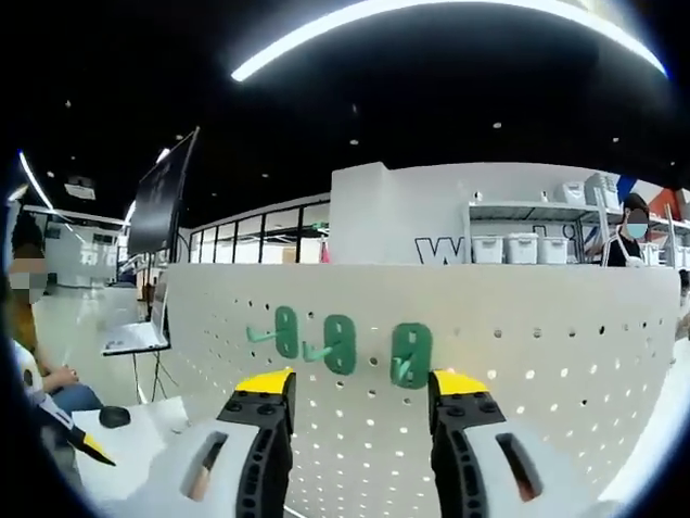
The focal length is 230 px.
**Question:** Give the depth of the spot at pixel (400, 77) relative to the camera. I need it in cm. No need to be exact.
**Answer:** ~156 centimeters

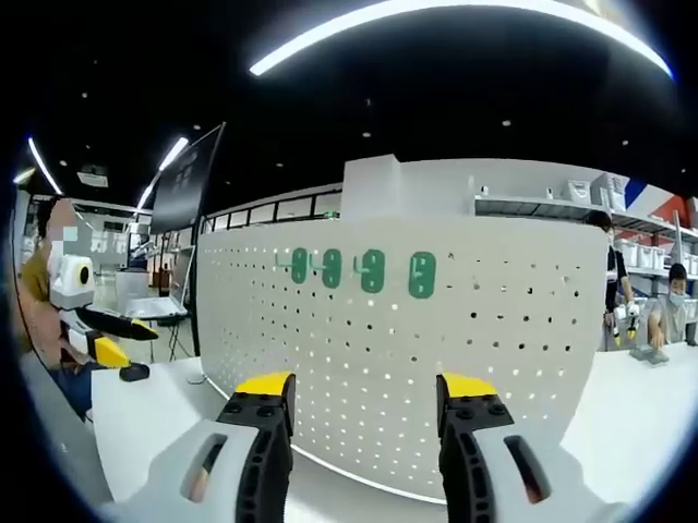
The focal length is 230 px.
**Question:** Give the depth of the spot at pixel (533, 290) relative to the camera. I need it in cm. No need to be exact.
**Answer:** ~16 centimeters

